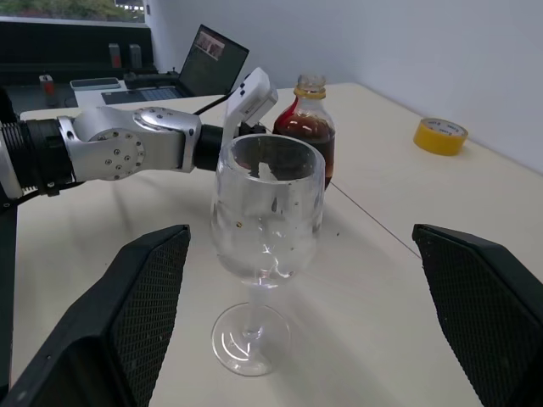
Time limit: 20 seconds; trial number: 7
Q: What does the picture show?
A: A clear stemmed glass stands on a pale table between two black gripper fingers, with a silver and black robot arm, a bottle of dark liquid, a roll of yellow tape and an open laptop behind it.
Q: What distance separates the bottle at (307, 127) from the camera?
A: 32 centimeters
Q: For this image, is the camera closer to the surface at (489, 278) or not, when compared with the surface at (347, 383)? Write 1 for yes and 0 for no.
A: 1
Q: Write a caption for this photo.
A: A robot arm and a gripper around a clear stemmed glass on a pale table.
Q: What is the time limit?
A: The time limit is 20 seconds.
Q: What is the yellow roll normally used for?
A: It is tape, normally used for sticking or sealing things.
